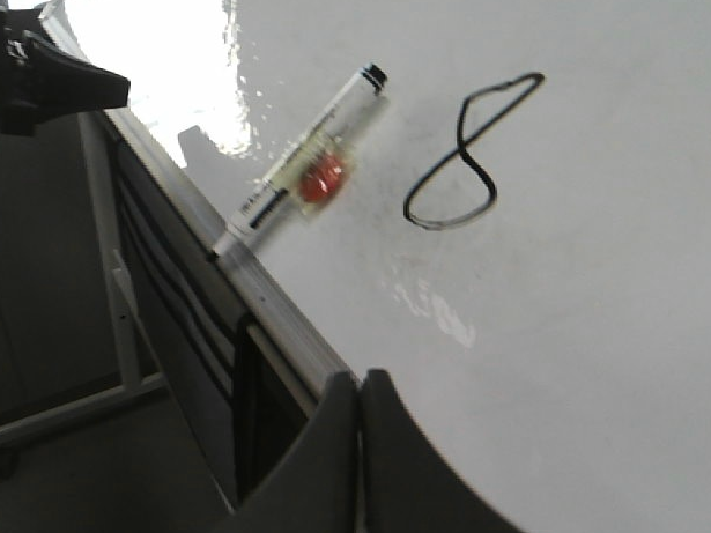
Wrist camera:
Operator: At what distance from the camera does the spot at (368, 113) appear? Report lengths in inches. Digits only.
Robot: 12.6
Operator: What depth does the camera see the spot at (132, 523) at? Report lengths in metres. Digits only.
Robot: 1.092
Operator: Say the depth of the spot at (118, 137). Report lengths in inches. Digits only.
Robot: 20.7
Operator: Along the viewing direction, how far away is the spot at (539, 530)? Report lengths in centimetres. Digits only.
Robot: 20.2
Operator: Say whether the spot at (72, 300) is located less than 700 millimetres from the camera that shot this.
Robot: no
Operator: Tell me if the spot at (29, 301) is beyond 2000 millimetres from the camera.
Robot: no
